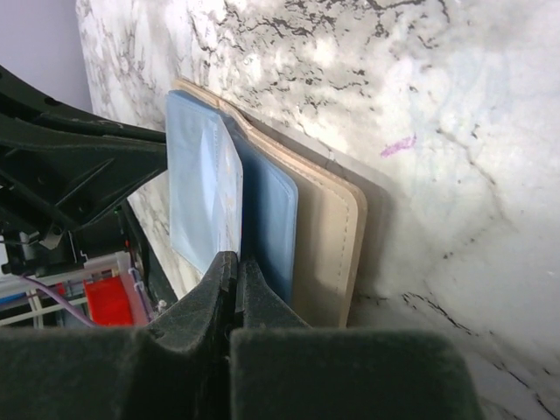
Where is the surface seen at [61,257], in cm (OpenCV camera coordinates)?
(-26.9, 5.9, 44.7)

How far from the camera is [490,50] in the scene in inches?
2.72

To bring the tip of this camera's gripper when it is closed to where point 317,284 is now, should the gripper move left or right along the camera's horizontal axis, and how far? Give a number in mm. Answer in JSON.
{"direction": "right", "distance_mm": 28}

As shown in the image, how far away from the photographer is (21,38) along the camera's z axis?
578 millimetres

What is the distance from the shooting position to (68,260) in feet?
1.491

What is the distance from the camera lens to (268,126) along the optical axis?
0.141 m

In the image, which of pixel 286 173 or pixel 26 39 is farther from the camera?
pixel 26 39

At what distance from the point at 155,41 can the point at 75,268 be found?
0.342 metres

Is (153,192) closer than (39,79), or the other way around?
(153,192)

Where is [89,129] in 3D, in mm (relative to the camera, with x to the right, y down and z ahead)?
(-115, -49, 220)

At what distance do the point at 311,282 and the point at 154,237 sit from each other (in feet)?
0.982

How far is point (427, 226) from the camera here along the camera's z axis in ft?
0.292

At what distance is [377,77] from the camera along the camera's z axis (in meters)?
0.092

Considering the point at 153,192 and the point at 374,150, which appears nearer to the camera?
the point at 374,150

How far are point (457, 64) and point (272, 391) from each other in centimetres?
7.0

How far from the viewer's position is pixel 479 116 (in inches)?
2.89

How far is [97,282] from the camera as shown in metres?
0.853

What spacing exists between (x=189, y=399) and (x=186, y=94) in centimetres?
17.0

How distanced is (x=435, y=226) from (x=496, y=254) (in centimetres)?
1.4

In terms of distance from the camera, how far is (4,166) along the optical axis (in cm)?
20.0

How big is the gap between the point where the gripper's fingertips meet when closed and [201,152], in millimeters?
66

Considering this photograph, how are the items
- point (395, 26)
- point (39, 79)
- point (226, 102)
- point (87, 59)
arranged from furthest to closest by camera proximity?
point (39, 79) > point (87, 59) > point (226, 102) > point (395, 26)

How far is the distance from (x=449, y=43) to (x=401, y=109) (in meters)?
0.017

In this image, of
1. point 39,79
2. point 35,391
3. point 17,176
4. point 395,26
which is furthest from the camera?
point 39,79

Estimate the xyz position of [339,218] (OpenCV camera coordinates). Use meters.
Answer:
(0.017, 0.002, 0.108)

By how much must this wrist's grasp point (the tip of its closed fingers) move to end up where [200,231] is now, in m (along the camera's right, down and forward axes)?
(-0.028, -0.008, 0.059)

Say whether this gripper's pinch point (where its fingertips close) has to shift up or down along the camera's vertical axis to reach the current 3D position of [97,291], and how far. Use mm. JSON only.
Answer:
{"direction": "down", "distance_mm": 168}
